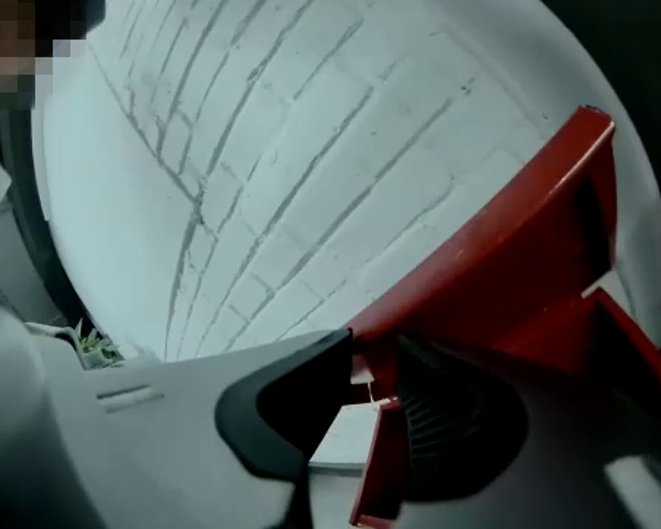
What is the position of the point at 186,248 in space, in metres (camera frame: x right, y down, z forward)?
(-0.279, -0.023, 0.411)

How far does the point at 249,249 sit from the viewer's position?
1.129ft

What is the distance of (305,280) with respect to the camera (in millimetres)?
333

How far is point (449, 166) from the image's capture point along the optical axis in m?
0.186

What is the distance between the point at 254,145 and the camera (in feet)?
0.835

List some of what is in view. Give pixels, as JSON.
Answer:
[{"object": "box lid", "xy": [497, 251]}]

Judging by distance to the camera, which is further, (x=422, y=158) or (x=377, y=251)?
(x=377, y=251)

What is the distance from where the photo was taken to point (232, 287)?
412mm

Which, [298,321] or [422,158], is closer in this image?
[422,158]

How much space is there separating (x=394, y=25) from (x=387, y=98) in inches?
3.08

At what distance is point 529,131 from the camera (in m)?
0.133

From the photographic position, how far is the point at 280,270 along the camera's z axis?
342 mm

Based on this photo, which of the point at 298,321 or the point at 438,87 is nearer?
the point at 438,87

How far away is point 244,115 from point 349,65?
14.5 cm

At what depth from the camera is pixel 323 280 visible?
321 millimetres

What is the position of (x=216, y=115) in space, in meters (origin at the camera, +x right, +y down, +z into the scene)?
(-0.164, -0.192, 0.252)

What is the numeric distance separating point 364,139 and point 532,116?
17.7cm

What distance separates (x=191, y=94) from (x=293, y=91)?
0.580 ft
